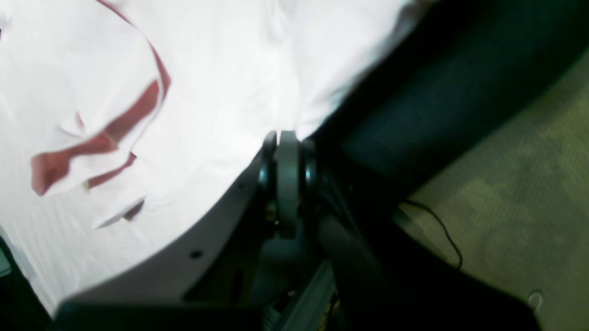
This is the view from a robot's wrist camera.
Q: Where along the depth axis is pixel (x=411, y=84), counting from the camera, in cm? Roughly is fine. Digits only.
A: 11
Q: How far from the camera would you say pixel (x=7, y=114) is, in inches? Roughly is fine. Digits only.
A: 11
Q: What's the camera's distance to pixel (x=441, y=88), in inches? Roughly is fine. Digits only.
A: 4
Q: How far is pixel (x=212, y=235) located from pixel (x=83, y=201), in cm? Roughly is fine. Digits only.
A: 27
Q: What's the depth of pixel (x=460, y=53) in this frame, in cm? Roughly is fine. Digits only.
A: 10
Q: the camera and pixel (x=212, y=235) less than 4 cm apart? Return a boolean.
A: false
